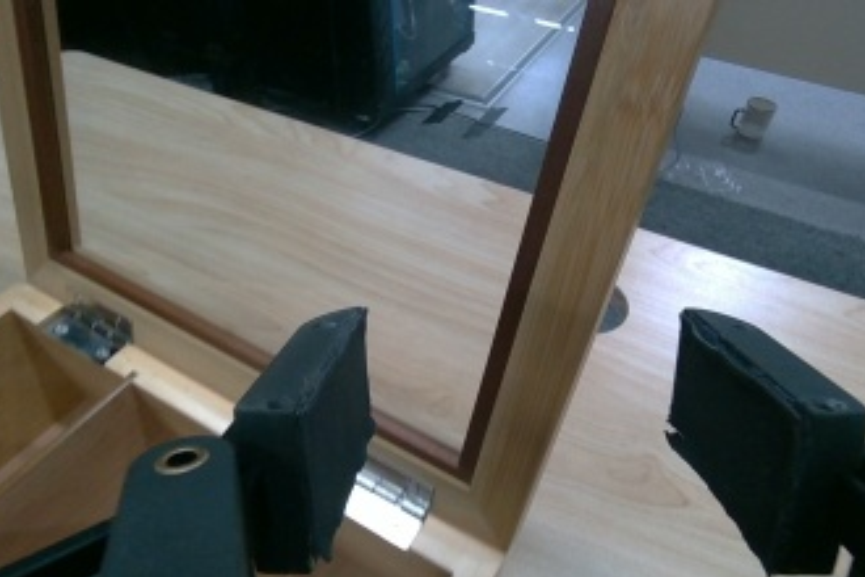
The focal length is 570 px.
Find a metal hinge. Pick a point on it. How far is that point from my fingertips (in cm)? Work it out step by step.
Where the fingertips would meet: at (520, 347), depth ≈ 11.2 cm
Metal hinge: at (85, 323), depth ≈ 22.6 cm
Forward = object depth − fingertip depth = 22.6 − 11.2 = 11.4 cm
Right of the fingertips ≈ -16.5 cm
Down from the fingertips ≈ -0.3 cm
Distance = √(forward² + right² + down²) = √(11.4² + (-16.5)² + (-0.3)²) = 20.1 cm
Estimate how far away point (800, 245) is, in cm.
143.6
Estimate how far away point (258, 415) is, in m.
0.068
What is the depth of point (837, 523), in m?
0.070
